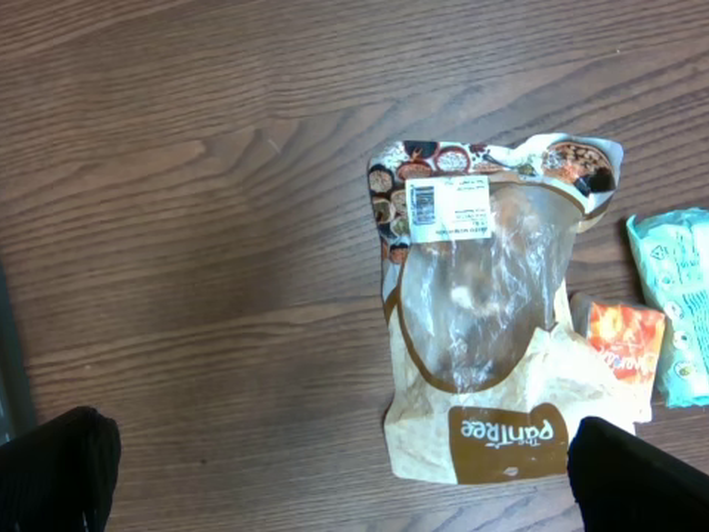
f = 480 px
Let me know the depth of point (278, 352). Report lengths in millimetres. Number only. -> 327
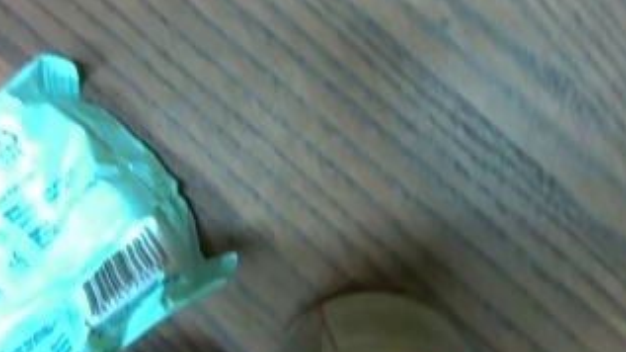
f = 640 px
Let me know the depth of point (334, 89). Report lengths in millimetres. Number only. -> 188
